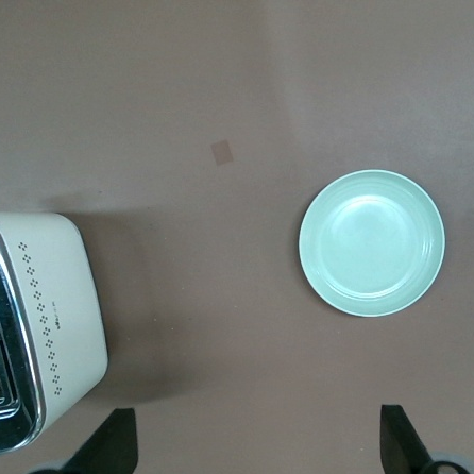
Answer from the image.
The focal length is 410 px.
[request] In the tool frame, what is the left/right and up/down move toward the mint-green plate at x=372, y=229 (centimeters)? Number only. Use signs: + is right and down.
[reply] (+12.8, -6.8)
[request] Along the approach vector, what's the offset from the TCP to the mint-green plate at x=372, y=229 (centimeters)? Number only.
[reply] 41.9
